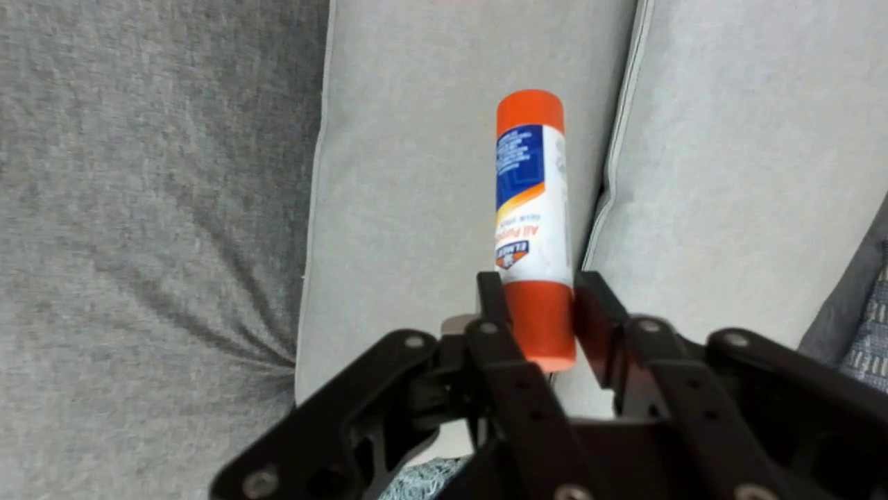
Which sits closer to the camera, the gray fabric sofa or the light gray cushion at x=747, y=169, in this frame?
The light gray cushion
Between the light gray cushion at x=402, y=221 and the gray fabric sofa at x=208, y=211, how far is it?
About 28.3 cm
